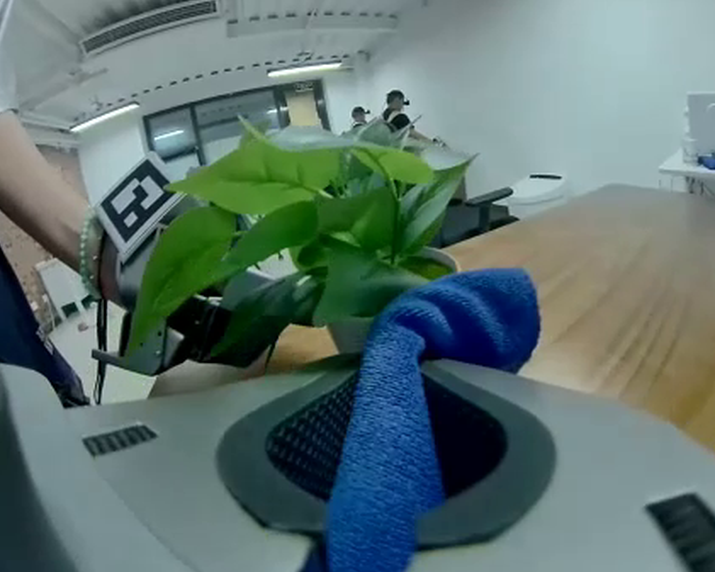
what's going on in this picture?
a gripper camera looks over a blue cloth at a leafy green potted plant on a wooden table, with someone's arm and another device with a black and white marker on the left and people in the background.
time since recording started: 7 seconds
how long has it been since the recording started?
it's been 7 seconds since the recording started.
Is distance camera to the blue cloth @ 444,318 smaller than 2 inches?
No
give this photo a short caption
potted plant and blue cloth on a wooden table
